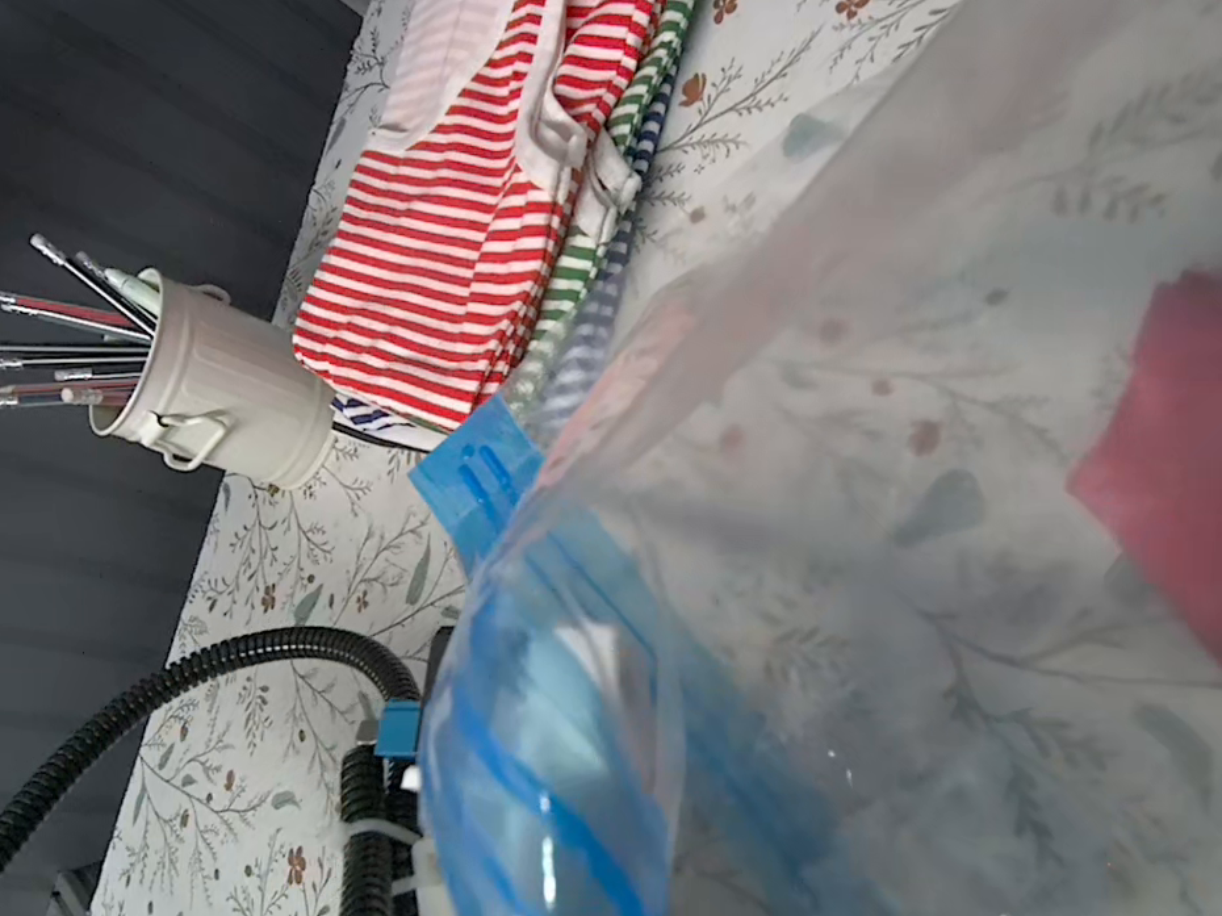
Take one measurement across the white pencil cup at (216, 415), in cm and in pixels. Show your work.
True span ≈ 9.2 cm
Edge pixels: (188, 471), (266, 320)
Span in the image = √((266 - 188)² + (471 - 320)²) = 170 px
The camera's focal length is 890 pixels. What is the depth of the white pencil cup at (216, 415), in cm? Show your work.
Depth = focal length × true span / span in the image = 890 × 9.2 / 170 = 48.2 cm
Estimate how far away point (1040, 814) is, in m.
0.236
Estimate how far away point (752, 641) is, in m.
0.298
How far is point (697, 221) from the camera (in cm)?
38.4
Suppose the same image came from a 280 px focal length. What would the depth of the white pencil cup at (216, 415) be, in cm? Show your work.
Depth = focal length × true span / span in the image = 280 × 9.2 / 170 = 15.2 cm
